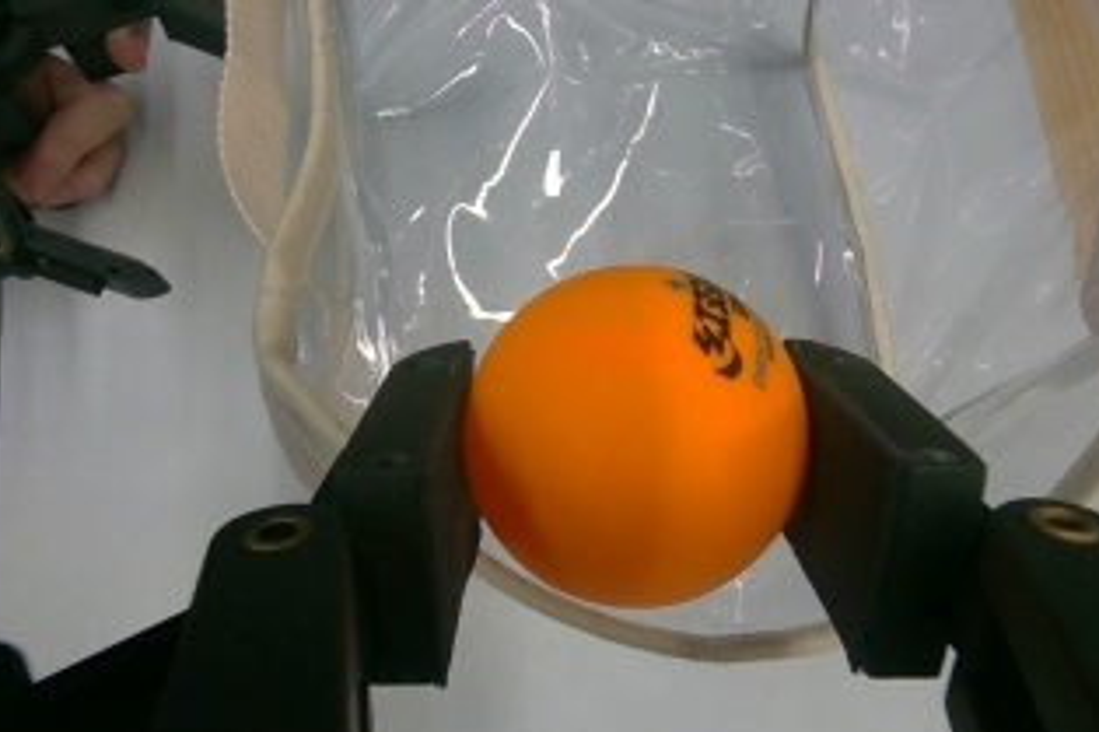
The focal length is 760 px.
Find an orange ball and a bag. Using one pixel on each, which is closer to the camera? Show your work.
Orange ball: pixel (631, 443), depth ≈ 8.3 cm
Bag: pixel (992, 197), depth ≈ 36.0 cm
Depths: 8.3 < 36.0
Answer: orange ball
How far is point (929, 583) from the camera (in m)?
0.078
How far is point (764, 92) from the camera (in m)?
0.371
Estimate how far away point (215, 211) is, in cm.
35.3
